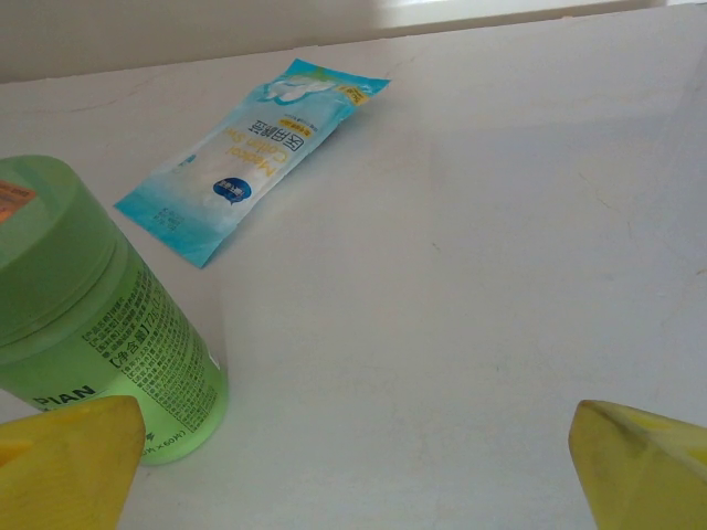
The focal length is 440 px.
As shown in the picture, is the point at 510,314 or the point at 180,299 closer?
the point at 510,314

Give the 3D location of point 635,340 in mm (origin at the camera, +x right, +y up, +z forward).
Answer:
(112, -30, 169)

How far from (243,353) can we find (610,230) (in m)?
0.180

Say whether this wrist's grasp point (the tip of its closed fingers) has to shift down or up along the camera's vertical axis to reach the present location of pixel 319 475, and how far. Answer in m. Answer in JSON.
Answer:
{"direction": "down", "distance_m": 0.041}

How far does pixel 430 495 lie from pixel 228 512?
0.070 meters

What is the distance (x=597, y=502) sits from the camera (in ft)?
0.282

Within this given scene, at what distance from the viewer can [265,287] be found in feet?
0.692

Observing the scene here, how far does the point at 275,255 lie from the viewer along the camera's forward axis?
0.734ft

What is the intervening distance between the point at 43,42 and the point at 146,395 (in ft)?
1.510

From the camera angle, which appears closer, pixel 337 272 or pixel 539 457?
pixel 539 457

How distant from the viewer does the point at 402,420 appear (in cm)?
16.2

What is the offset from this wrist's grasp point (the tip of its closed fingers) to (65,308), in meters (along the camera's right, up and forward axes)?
(-0.067, 0.024, 0.005)

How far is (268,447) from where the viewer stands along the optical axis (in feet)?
0.530

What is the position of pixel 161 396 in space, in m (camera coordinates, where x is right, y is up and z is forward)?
(-0.060, -0.041, 0.136)

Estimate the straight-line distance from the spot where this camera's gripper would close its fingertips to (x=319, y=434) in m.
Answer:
0.076

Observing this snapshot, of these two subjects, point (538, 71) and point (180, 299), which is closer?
point (180, 299)

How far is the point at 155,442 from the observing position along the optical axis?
0.145m

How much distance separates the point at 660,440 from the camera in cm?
7.2

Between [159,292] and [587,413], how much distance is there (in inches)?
4.61

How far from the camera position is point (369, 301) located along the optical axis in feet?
0.649

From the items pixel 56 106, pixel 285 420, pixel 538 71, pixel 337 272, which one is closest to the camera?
pixel 285 420

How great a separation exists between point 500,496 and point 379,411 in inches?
1.95

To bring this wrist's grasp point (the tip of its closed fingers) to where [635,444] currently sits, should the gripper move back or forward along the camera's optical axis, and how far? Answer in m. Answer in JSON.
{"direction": "back", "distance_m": 0.020}

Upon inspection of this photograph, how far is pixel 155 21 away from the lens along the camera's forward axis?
40.4cm

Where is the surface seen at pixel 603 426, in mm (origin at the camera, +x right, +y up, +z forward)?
(49, -31, 83)

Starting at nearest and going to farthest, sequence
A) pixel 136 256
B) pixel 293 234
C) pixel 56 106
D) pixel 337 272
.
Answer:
pixel 136 256, pixel 337 272, pixel 293 234, pixel 56 106

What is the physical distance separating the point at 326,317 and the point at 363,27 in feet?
1.049
